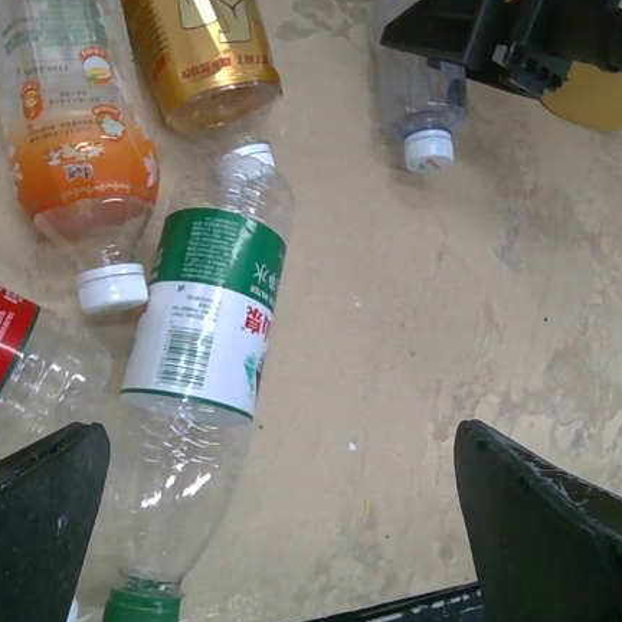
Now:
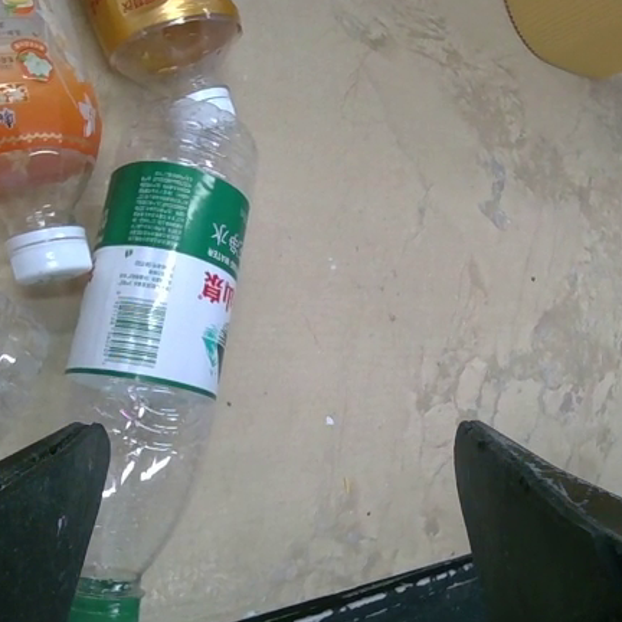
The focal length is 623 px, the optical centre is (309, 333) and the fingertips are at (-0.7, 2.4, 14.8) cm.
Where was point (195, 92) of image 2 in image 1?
[240, 148]
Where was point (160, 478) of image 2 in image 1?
[201, 492]
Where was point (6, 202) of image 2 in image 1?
[78, 241]
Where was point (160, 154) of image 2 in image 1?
[209, 202]
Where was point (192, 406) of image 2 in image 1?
[233, 425]
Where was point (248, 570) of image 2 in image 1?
[274, 584]
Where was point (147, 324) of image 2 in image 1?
[196, 351]
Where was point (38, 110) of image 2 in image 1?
[111, 164]
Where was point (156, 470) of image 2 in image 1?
[200, 483]
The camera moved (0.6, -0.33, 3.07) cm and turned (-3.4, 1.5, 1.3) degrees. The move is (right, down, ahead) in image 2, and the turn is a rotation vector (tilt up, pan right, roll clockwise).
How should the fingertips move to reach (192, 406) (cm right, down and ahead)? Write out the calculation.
Match in image 1: (233, 425)
Lens distortion: small
Without the rotation = (233, 425) rotated by (3.4, -1.5, -1.3) degrees = (219, 390)
Shift in x = 219 - 192 = 27 px
Pixels from centre = 219 - 309 = -90 px
Depth = (focal length * move right - pixels from centre * move ahead) / shift = (623 * 0.6 - (-90) * 3.07) / 27 = (373.8 - (-276.3)) / 27 = 650.1 / 27 = 24.1 cm
Right of the camera = (x - centre x) * depth / focal length = (192 - 309) * 24.1 / 623 = -4.5 cm
Down from the camera = (y - centre y) * depth / focal length = (406 - 333) * 24.1 / 623 = 2.8 cm
Offset = (right, down, depth) - fingertips = (-4.5, 2.8, 24.1) - (-0.7, 2.4, 14.8) = (-3.8, 0.4, 9.3) cm
If I closed now, would that point be between the fingertips? no
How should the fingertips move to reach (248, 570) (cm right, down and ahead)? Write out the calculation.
Match in image 1: (274, 584)
Lens distortion: small
Without the rotation = (274, 584) rotated by (3.4, -1.5, -1.3) degrees = (264, 543)
Shift in y = 543 - 570 = -27 px
Pixels from centre = 543 - 333 = 210 px
Depth = (focal length * move down - pixels from centre * move ahead) / shift = (623 * (-0.33) - 210 * 3.07) / (-27) = (-205.59 - 644.7) / (-27) = -850.29 / (-27) = 31.5 cm
Right of the camera = (x - centre x) * depth / focal length = (248 - 309) * 31.5 / 623 = -3.1 cm
Down from the camera = (y - centre y) * depth / focal length = (570 - 333) * 31.5 / 623 = 12.0 cm
Offset = (right, down, depth) - fingertips = (-3.1, 12.0, 31.5) - (-0.7, 2.4, 14.8) = (-2.4, 9.6, 16.7) cm
If I closed now, would that point be between the fingertips? no
